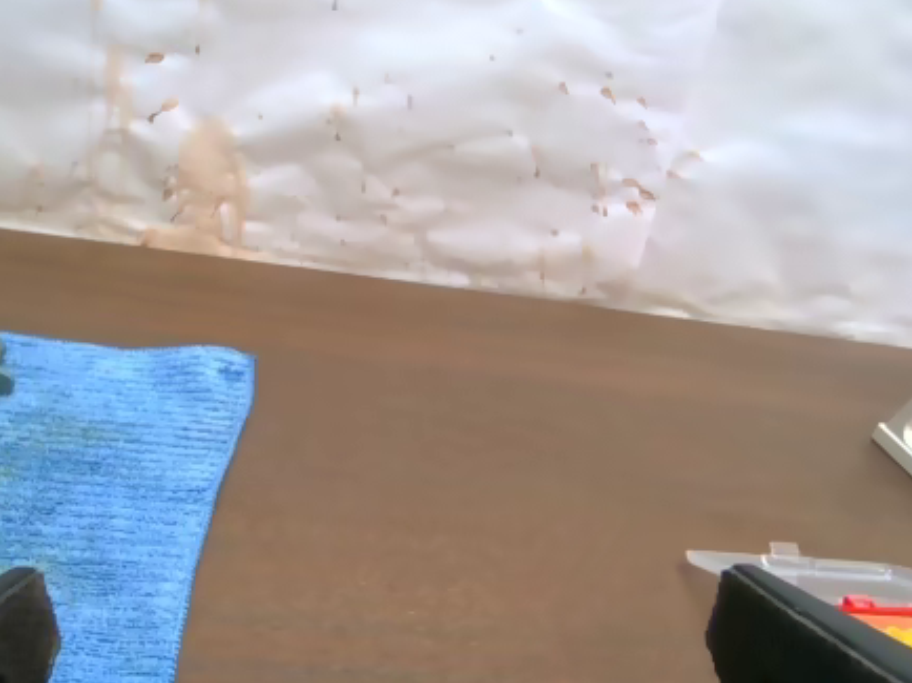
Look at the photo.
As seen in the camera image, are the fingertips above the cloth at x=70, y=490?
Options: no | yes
no
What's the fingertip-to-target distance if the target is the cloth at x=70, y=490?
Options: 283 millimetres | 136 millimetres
283 millimetres
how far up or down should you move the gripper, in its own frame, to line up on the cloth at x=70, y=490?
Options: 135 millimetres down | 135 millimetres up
135 millimetres down
